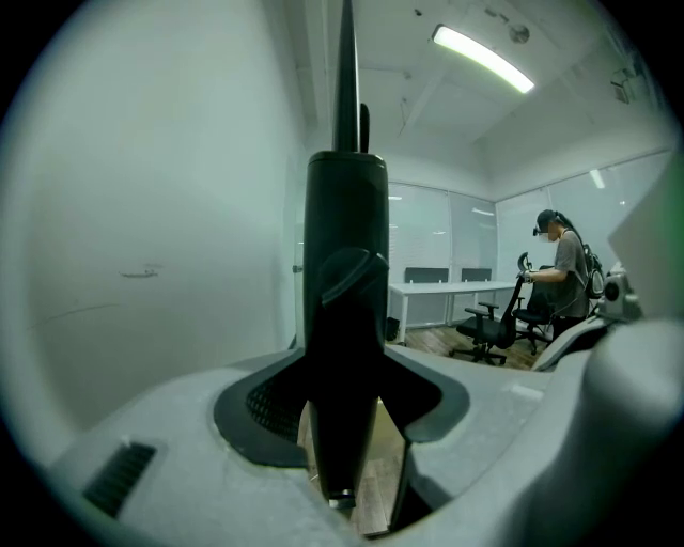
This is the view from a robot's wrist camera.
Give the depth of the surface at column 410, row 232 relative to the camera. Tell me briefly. Maybe 2.45 m.
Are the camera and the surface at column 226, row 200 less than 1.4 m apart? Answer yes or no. Yes
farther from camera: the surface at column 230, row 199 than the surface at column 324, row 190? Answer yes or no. Yes
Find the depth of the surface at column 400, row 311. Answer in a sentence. Its depth is about 2.10 m.
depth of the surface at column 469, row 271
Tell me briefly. About 2.51 m from the camera.
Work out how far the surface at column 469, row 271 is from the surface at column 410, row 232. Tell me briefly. approx 1.38 m
